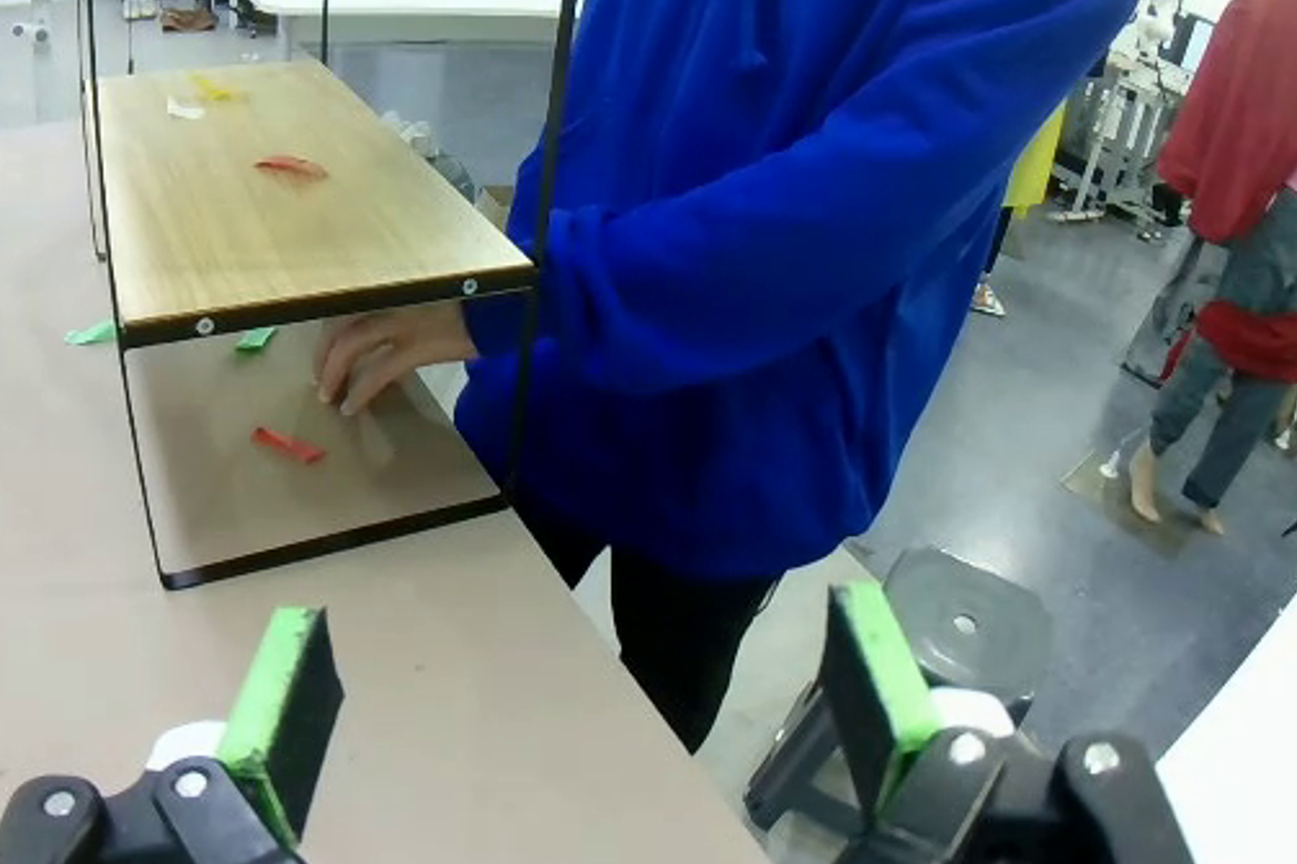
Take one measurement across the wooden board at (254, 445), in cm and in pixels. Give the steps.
Physical size: about 19.9 cm
Edges: (146, 463), (444, 414)
Size in pixels = sqrt((444 - 146)^2 + (463 - 414)^2) = 302 px
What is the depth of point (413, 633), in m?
0.46
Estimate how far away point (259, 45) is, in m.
4.63
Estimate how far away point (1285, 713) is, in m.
0.42
